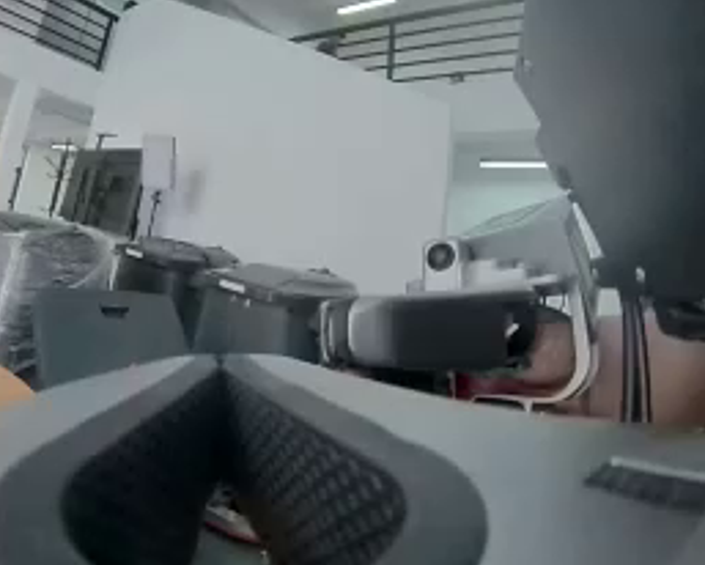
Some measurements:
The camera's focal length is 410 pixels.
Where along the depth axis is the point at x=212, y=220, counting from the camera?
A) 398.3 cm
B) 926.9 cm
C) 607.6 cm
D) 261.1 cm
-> A
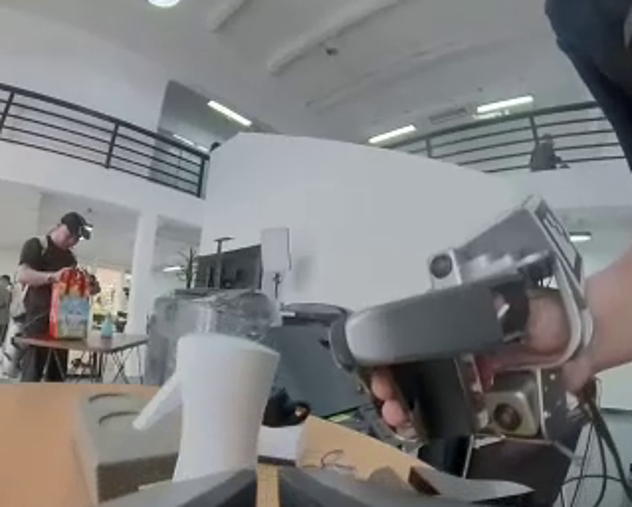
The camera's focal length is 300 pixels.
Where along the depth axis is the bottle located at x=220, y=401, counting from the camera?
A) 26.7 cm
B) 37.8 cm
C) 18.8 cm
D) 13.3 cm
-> C
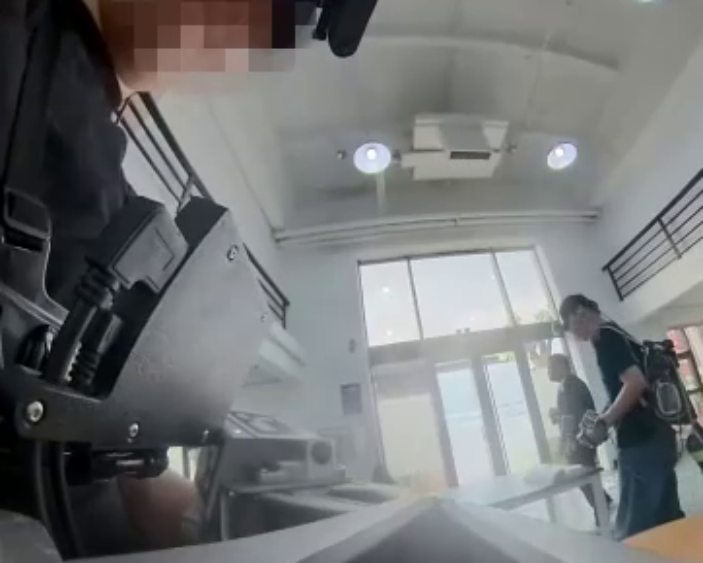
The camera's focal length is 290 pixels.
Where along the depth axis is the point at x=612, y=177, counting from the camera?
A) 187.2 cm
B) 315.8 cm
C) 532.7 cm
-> C
